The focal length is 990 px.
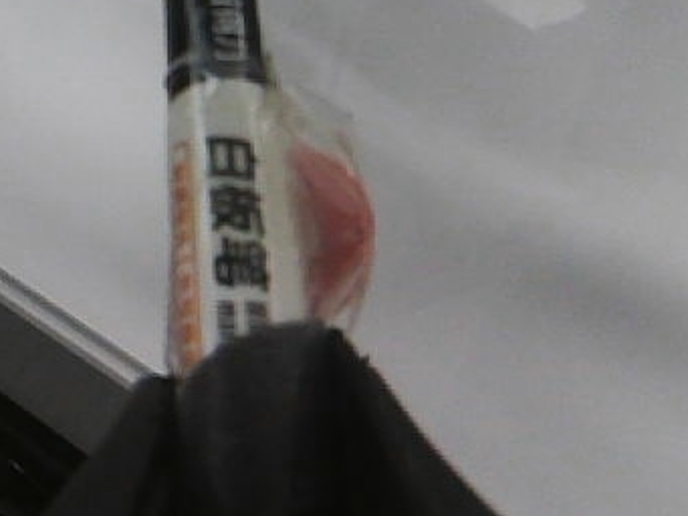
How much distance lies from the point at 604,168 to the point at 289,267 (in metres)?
0.08

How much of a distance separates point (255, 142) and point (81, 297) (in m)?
0.19

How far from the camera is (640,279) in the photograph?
189 mm

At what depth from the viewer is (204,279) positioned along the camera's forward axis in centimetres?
11.8

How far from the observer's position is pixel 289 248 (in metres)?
0.12

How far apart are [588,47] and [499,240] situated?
0.164ft

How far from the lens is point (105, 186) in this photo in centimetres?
25.4

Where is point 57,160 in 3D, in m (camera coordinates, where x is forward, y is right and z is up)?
(0.256, -0.076, 0.026)

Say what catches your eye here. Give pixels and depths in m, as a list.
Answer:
- marker [216,142]: 0.126 m

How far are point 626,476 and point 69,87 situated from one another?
155mm

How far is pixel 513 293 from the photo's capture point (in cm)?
20.8

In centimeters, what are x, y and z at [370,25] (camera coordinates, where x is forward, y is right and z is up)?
(17.7, 0.5, 4.2)

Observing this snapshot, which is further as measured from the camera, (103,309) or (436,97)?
(103,309)

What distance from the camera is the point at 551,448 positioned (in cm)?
23.8

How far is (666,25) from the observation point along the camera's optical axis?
0.496 feet

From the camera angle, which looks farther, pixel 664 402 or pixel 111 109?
pixel 111 109

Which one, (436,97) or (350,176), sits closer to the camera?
(350,176)

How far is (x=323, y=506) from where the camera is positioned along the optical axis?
87 mm
